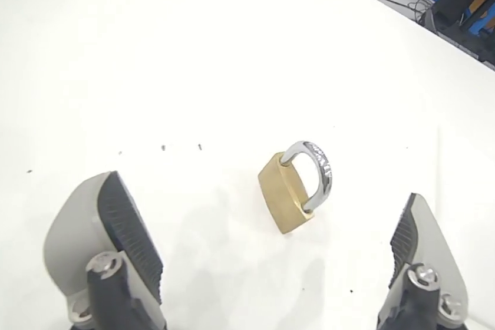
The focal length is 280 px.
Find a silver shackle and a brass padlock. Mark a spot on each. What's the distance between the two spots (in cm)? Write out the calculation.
Silver shackle: at (320, 167), depth ≈ 14.4 cm
Brass padlock: at (281, 200), depth ≈ 17.6 cm
Offset in the image plane ≈ 2.6 cm
Depth offset = 17.6 - 14.4 = 3.2 cm
Total distance = sqrt(offset in the image plane^2 + depth offset^2) = sqrt(2.6^2 + 3.2^2) = 4.1 cm
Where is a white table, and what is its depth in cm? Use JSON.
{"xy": [86, 20], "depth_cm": 19.9}
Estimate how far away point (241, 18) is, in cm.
26.8
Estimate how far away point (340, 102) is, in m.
0.271
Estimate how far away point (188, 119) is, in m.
0.197
